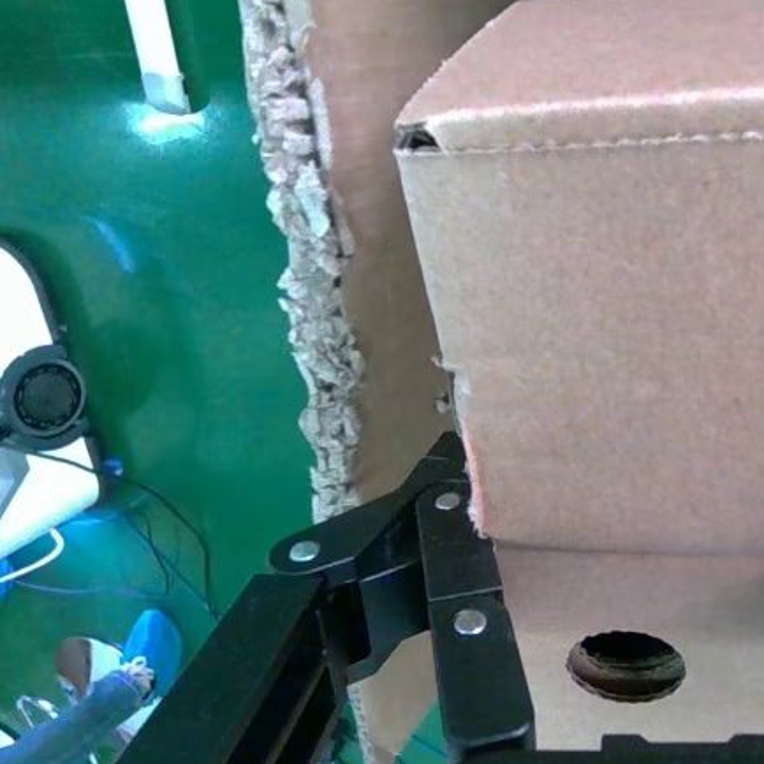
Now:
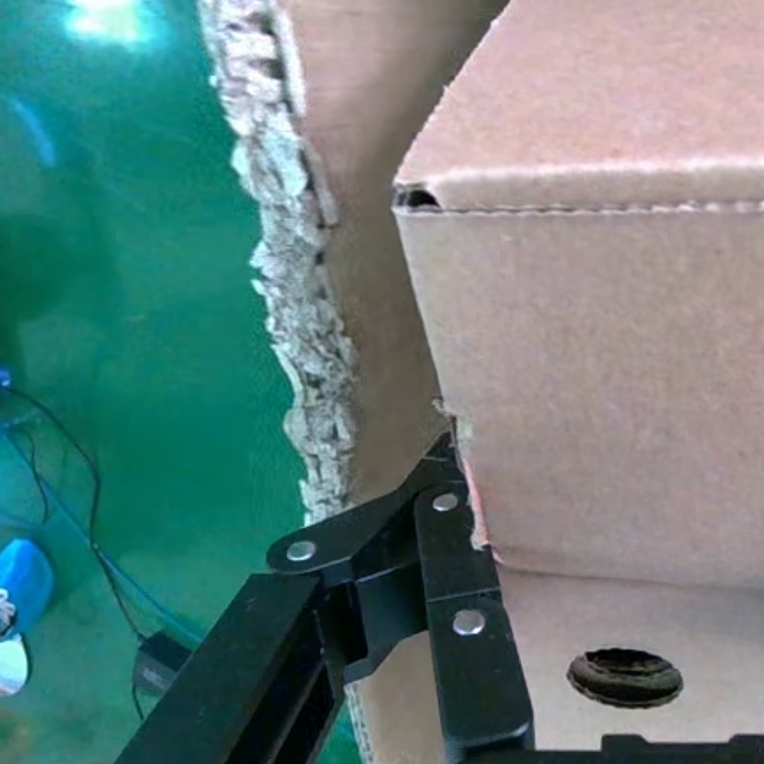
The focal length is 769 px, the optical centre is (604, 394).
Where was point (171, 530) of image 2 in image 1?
hidden
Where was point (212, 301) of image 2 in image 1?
[278, 374]
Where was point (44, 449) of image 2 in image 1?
[158, 527]
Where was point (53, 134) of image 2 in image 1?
[129, 246]
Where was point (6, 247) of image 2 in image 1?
[102, 352]
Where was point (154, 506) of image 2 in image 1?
[258, 567]
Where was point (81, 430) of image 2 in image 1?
[187, 505]
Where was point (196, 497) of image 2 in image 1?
hidden
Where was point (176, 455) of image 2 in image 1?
[271, 518]
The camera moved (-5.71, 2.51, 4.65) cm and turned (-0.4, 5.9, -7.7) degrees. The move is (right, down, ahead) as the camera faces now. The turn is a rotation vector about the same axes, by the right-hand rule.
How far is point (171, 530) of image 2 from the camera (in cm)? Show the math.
Same point in image 1: hidden, so can't triangulate
Depth by eye ≈ 154.5 cm
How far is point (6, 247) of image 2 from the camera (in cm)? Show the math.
Same point in image 1: (102, 352)
Lens distortion: too large to triangulate
Depth by eye ≈ 133.0 cm
